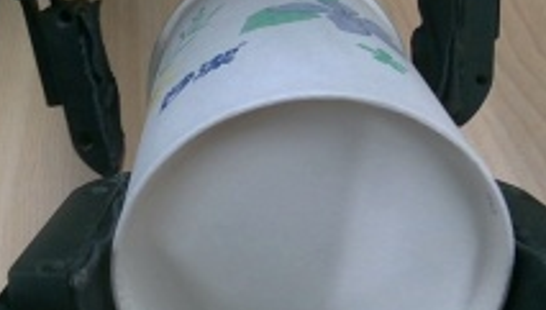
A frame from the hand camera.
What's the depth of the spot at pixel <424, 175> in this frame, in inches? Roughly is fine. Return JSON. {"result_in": 3}
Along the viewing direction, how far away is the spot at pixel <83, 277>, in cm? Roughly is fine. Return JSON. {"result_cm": 7}
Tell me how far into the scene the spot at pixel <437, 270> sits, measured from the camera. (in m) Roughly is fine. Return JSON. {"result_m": 0.08}
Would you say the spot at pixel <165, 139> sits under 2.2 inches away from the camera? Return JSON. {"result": false}
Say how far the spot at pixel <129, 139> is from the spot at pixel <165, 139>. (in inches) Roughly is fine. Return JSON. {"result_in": 7}
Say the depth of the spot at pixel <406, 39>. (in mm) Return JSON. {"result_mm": 255}
